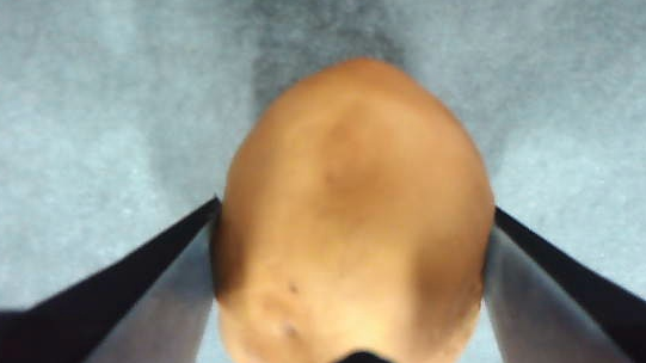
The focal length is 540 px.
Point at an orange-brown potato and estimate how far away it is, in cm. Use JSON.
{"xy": [352, 234], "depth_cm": 9.4}
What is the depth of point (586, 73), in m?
0.143
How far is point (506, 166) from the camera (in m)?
0.158
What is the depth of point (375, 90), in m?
0.107
